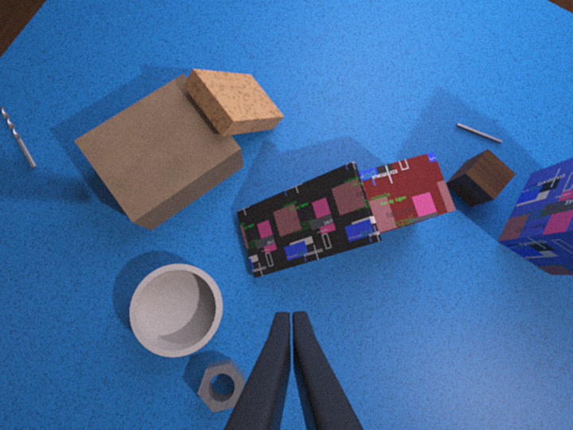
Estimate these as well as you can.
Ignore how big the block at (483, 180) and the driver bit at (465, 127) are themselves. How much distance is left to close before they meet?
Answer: 30 mm.
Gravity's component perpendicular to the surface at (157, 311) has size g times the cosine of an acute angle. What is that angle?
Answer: 0 degrees.
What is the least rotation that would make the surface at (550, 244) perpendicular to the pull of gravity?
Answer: 90 degrees.
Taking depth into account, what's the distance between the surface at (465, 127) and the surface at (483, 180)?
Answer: 69 mm.
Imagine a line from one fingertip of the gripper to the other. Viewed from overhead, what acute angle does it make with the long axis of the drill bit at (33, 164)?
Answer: 58 degrees.
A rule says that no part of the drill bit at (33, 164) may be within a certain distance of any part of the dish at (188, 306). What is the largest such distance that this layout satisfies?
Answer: 143 mm.
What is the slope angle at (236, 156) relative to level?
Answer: 89 degrees.
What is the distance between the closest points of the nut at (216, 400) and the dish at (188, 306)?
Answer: 17 mm.
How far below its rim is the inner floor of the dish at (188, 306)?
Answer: 18 mm.
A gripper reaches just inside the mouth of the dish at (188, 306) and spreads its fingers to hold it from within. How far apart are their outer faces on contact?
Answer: 61 mm.
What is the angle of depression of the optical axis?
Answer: 79 degrees.
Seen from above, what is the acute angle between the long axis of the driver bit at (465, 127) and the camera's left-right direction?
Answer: 21 degrees.
